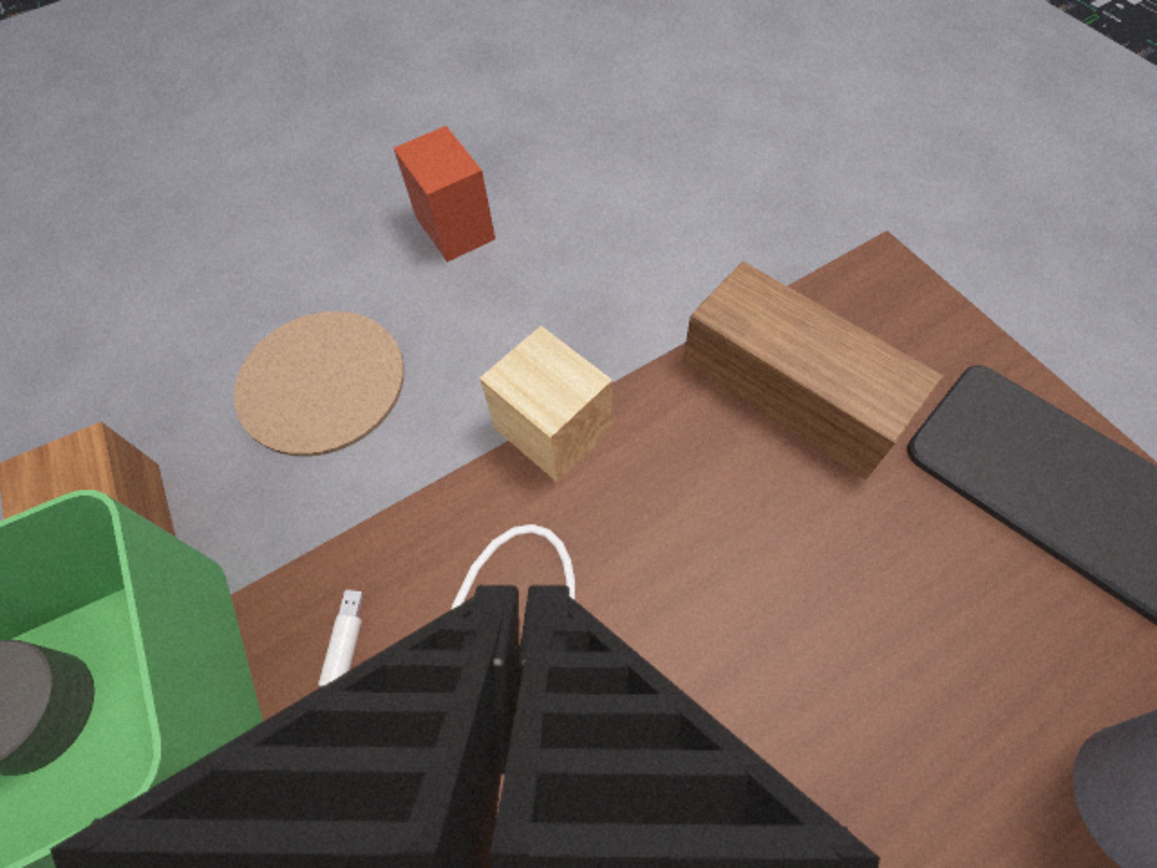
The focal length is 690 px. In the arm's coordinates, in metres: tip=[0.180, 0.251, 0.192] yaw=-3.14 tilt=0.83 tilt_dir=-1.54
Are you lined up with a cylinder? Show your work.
Cylinder: at (40, 704)
Where the gripper would land if lowered vertically: (574, 736)
Gap right in the picture ~ -0.218 m
Gap up in the picture ~ 0.008 m
Picture right, in the arm's axes = (cos(yaw), sin(yaw)) = (cos(-3.14), sin(-3.14)) = (-1.000, -0.002)
Picture up, in the arm's axes = (-sin(yaw), cos(yaw)) = (0.002, -1.000)
Move = gap right * picture right + gap up * picture up = -0.218 * (-1.000, -0.002) + 0.008 * (0.002, -1.000) = (0.218, -0.008) m
New position = tip + move = (0.180, 0.251) + (0.218, -0.008) = (0.398, 0.243) m
Distance to move = sqrt(0.218**2 + (-0.008)**2) = 0.218 m
Lined up (within 0.02 m)? 0.218 >= 0.02, so no
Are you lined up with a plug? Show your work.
Plug: at (342, 637)
Where the gripper would land if lowered vertically: (574, 736)
Gap right in the picture ~ -0.105 m
Gap up in the picture ~ 0.040 m
Picture right, in the arm's axes = (cos(yaw), sin(yaw)) = (cos(-3.14), sin(-3.14)) = (-1.000, -0.002)
Picture up, in the arm's axes = (-sin(yaw), cos(yaw)) = (0.002, -1.000)
Move = gap right * picture right + gap up * picture up = -0.105 * (-1.000, -0.002) + 0.040 * (0.002, -1.000) = (0.105, -0.040) m
New position = tip + move = (0.180, 0.251) + (0.105, -0.040) = (0.285, 0.211) m
Distance to move = sqrt(0.105**2 + (-0.040)**2) = 0.112 m
Lined up (within 0.02 m)? 0.112 >= 0.02, so no
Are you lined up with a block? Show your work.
Block: at (548, 402)
Where the gripper would land if lowered vertically: (574, 736)
Gap right in the picture ~ -0.012 m
Gap up in the picture ~ 0.140 m
Picture right, in the arm's axes = (cos(yaw), sin(yaw)) = (cos(-3.14), sin(-3.14)) = (-1.000, -0.002)
Picture up, in the arm's axes = (-sin(yaw), cos(yaw)) = (0.002, -1.000)
Move = gap right * picture right + gap up * picture up = -0.012 * (-1.000, -0.002) + 0.140 * (0.002, -1.000) = (0.012, -0.140) m
New position = tip + move = (0.180, 0.251) + (0.012, -0.140) = (0.192, 0.111) m
Distance to move = sqrt(0.012**2 + (-0.140)**2) = 0.141 m
Lined up (within 0.02 m)? 0.141 >= 0.02, so no
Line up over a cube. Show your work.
Cube: at (85, 469)
Where the gripper would land if lowered vertically: (574, 736)
Gap right in the picture ~ -0.225 m
Gap up in the picture ~ 0.108 m
Picture right, in the arm's axes = (cos(yaw), sin(yaw)) = (cos(-3.14), sin(-3.14)) = (-1.000, -0.002)
Picture up, in the arm's axes = (-sin(yaw), cos(yaw)) = (0.002, -1.000)
Move = gap right * picture right + gap up * picture up = -0.225 * (-1.000, -0.002) + 0.108 * (0.002, -1.000) = (0.225, -0.108) m
New position = tip + move = (0.180, 0.251) + (0.225, -0.108) = (0.405, 0.143) m
Distance to move = sqrt(0.225**2 + (-0.108)**2) = 0.250 m
Already lined up (within 0.02 m)? 0.250 >= 0.02, so no
